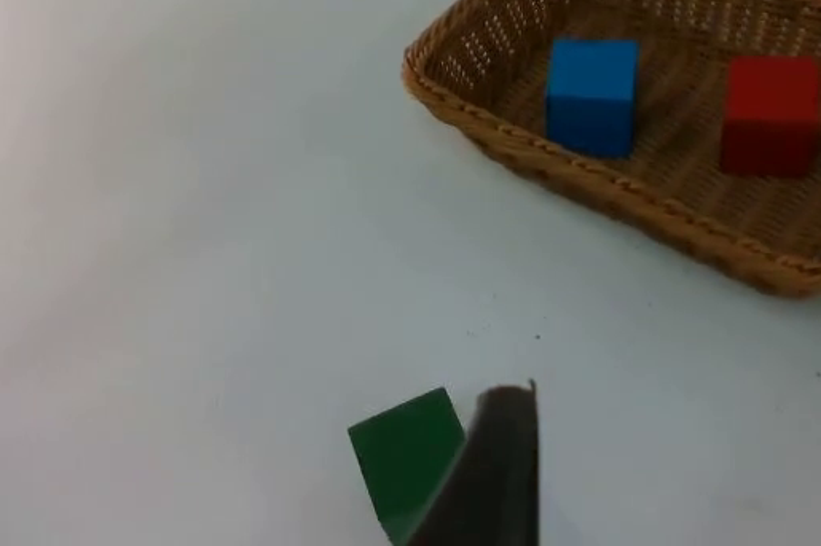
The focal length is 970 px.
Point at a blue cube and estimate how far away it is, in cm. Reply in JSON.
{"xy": [592, 75], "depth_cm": 55.8}
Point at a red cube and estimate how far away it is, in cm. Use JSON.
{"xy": [772, 101], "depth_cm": 53.4}
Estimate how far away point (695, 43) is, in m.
0.636
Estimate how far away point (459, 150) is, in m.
0.620
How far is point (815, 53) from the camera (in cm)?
59.1
